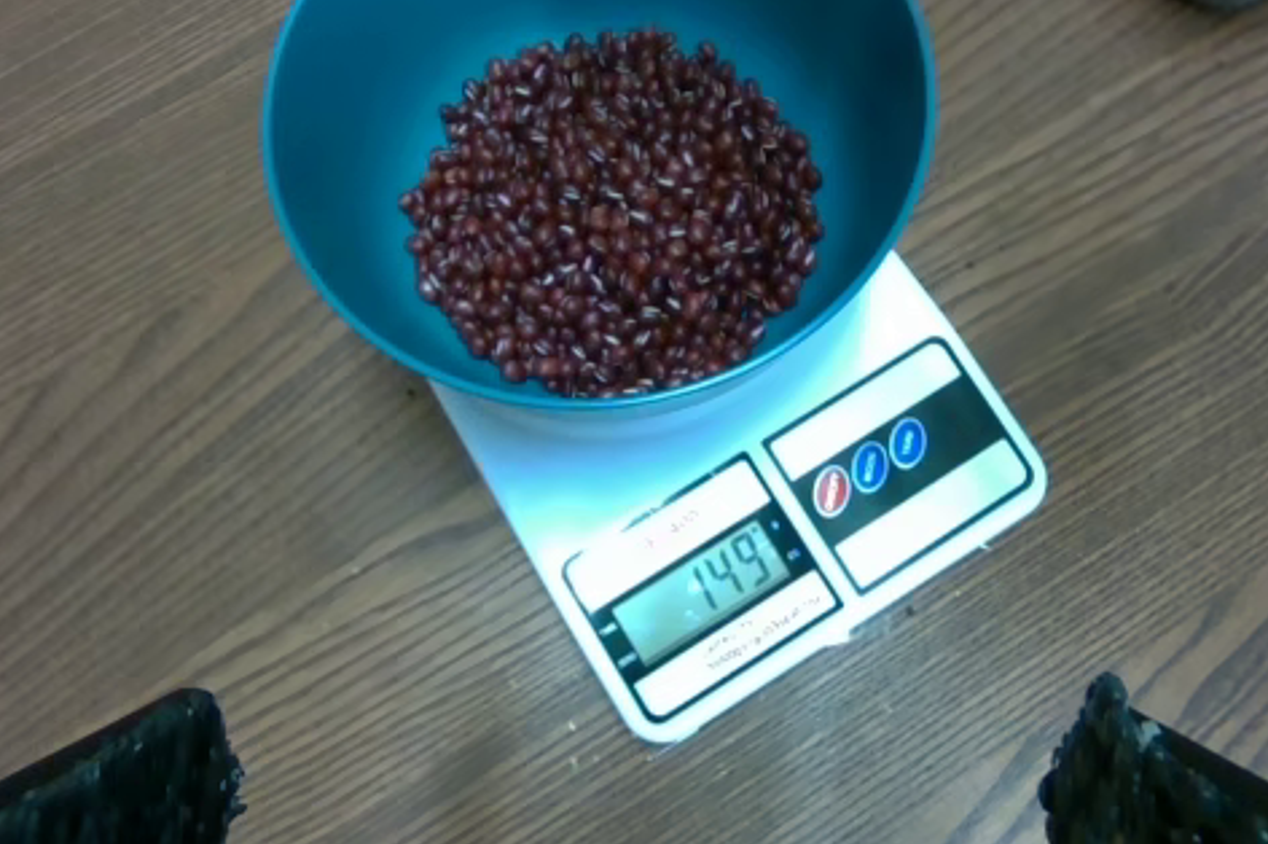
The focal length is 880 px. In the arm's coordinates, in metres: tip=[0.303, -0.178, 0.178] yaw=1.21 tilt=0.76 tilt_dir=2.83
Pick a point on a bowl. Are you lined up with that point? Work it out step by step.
Bowl: at (334, 108)
Going straight down, the gripper lands at: (678, 716)
Error right in the image ≈ -0.094 m
Error up in the image ≈ 0.159 m
Image right, in the arm's axes = (cos(yaw), sin(yaw)) = (cos(1.21), sin(1.21)) = (0.353, 0.936)
Image up, in the arm's axes = (-sin(yaw), cos(yaw)) = (-0.936, 0.353)
Move = error right × image right + error up × image up = -0.094 × (0.353, 0.936) + 0.159 × (-0.936, 0.353) = (-0.182, -0.032) m
New position = tip + move = (0.303, -0.178) + (-0.182, -0.032) = (0.121, -0.210) m
Length of the move = √((-0.182)² + (-0.032)²) = 0.185 m
Lined up (within 0.02 m)? 0.185 ≥ 0.02, so no
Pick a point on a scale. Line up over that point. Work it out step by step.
Scale: at (938, 485)
Going straight down, the gripper lands at: (678, 716)
Error right in the image ≈ 0.081 m
Error up in the image ≈ 0.069 m
Image right, in the arm's axes = (cos(yaw), sin(yaw)) = (cos(1.21), sin(1.21)) = (0.353, 0.936)
Image up, in the arm's axes = (-sin(yaw), cos(yaw)) = (-0.936, 0.353)
Move = error right × image right + error up × image up = 0.081 × (0.353, 0.936) + 0.069 × (-0.936, 0.353) = (-0.036, 0.100) m
New position = tip + move = (0.303, -0.178) + (-0.036, 0.100) = (0.267, -0.078) m
Length of the move = √((-0.036)² + 0.100²) = 0.106 m
Lined up already (within 0.02 m)? 0.106 ≥ 0.02, so no
